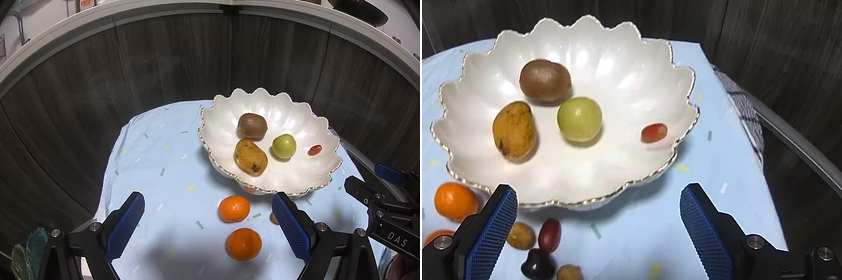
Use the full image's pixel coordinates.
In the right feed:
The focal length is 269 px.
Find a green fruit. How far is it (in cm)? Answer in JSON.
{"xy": [579, 119], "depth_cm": 26.5}
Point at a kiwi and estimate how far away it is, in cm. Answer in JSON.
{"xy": [545, 82], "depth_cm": 30.8}
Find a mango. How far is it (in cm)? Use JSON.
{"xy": [515, 130], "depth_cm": 26.1}
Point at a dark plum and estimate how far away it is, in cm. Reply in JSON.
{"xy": [539, 265], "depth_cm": 19.0}
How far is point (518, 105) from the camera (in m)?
0.29
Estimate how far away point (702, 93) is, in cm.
33.9
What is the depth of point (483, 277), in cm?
7.3
